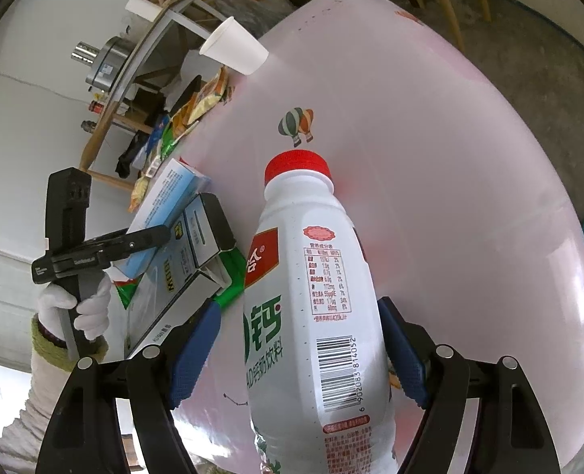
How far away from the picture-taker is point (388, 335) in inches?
3.36

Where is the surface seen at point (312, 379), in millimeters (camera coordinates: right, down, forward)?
(6, 41, 63)

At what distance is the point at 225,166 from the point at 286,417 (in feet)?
0.824

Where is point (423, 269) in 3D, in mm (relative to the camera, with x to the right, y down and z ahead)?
(65, 16, 109)

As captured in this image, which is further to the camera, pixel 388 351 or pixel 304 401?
pixel 388 351

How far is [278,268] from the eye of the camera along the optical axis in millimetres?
85

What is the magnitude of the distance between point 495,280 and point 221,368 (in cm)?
21.1

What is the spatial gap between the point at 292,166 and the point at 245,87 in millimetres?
249

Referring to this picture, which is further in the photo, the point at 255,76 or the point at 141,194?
the point at 141,194

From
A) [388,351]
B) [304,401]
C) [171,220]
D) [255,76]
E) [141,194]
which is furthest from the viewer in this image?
[141,194]

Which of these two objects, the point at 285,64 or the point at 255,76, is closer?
the point at 285,64

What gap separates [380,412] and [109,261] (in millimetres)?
214

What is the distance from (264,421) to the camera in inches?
2.50

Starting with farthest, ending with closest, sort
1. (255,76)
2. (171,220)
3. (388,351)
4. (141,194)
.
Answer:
(141,194)
(255,76)
(171,220)
(388,351)

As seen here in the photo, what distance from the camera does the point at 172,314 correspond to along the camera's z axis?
19.6 centimetres

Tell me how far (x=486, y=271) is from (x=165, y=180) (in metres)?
0.271

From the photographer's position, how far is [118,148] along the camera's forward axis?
1704mm

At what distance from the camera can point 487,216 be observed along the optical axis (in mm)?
92

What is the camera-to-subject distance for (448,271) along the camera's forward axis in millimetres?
101

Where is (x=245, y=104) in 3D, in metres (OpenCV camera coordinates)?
(-0.059, -0.167, 0.277)

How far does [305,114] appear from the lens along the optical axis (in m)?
0.195

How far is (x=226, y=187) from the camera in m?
0.247

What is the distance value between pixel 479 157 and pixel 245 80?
0.328 metres
